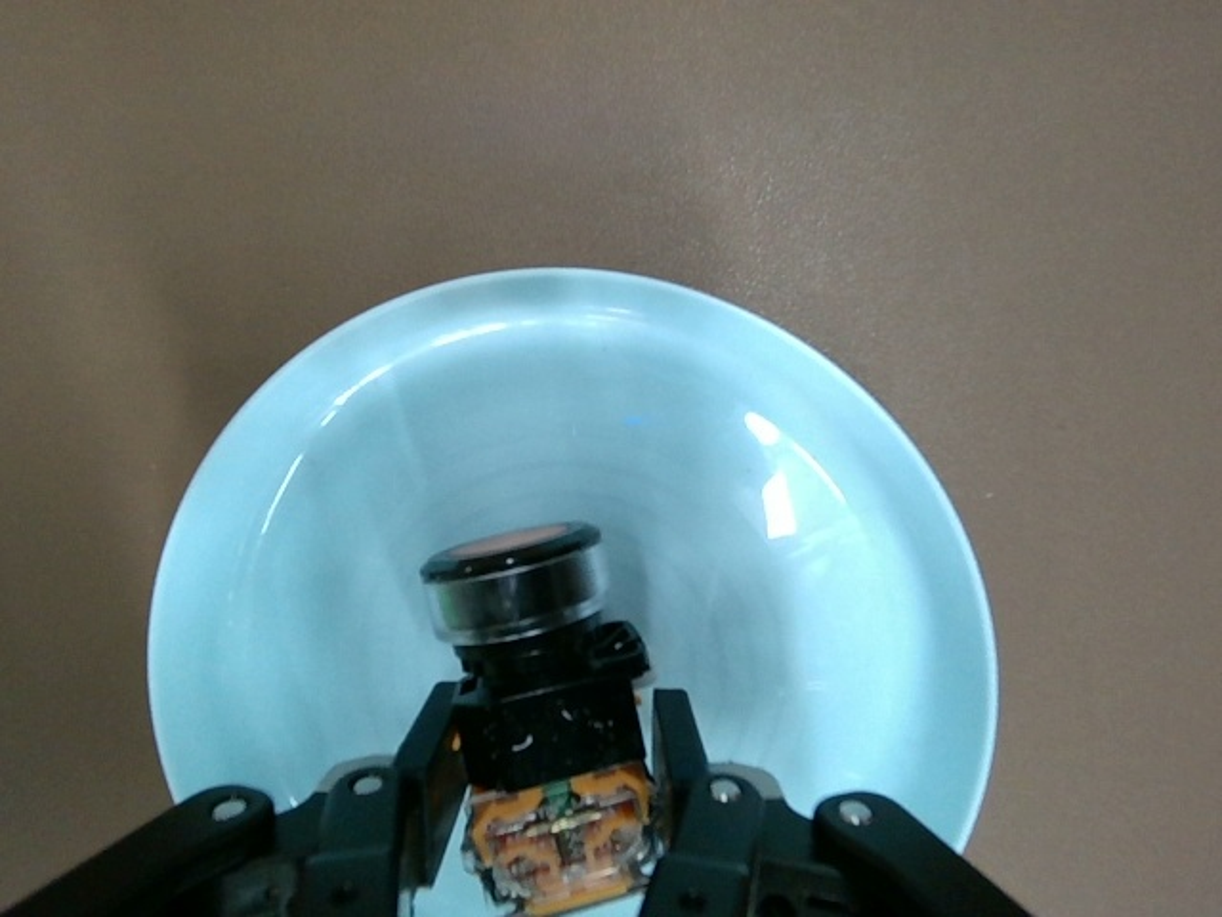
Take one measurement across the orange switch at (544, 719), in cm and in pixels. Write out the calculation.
Physical span ≈ 3.5 cm
Opposite edges: (456, 733), (637, 706)
Apparent span = sqrt((637 - 456)^2 + (733 - 706)^2) = 183 px
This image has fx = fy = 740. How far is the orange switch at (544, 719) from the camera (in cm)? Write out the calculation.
Distance from the camera = focal length * physical span / apparent span = 740 * 3.5 / 183 = 14.2 cm
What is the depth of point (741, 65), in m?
0.157
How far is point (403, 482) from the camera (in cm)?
16.8
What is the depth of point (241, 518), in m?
0.165
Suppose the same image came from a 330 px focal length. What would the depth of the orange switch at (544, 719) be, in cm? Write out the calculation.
Distance from the camera = focal length * physical span / apparent span = 330 * 3.5 / 183 = 6.3 cm
